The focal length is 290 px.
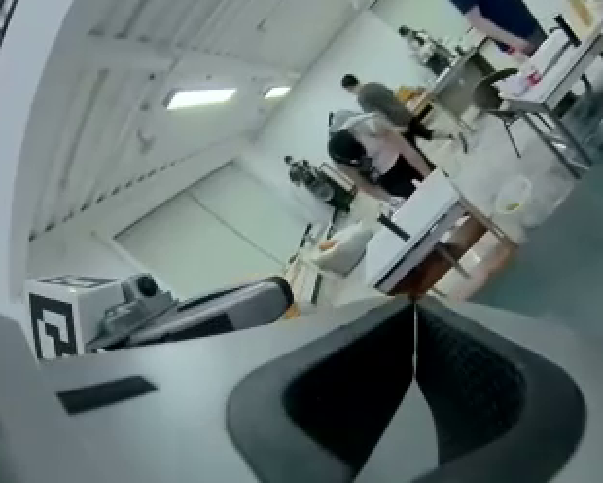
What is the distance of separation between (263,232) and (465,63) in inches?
156.00

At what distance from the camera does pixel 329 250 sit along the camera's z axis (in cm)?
394.3

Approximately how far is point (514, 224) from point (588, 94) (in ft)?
3.055

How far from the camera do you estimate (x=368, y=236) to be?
3908 millimetres

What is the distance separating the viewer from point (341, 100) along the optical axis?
4837 mm

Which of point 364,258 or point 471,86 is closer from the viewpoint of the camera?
point 471,86

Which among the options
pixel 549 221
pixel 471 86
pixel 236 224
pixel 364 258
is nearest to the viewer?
pixel 549 221

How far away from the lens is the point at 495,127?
2378 mm

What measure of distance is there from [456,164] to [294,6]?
2915 mm

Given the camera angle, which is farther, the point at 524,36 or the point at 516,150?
the point at 516,150

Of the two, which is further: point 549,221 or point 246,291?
point 549,221

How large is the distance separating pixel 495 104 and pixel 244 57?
3118mm

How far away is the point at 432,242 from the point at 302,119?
4526mm

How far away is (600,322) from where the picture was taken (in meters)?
0.652

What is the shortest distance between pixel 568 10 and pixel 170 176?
4.780 metres

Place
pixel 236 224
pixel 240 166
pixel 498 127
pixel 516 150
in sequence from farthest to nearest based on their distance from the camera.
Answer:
pixel 240 166 → pixel 236 224 → pixel 498 127 → pixel 516 150

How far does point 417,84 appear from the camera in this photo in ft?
14.441

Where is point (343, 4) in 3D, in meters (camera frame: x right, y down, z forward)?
(0.419, -4.017, 4.078)

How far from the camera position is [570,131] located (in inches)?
36.56

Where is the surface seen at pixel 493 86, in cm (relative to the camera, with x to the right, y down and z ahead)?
(143.9, -117.7, 172.2)

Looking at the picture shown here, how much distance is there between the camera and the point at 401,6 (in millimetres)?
3852

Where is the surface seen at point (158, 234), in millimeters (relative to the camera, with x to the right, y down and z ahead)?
(-1781, -26, 3868)

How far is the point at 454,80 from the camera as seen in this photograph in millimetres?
2710
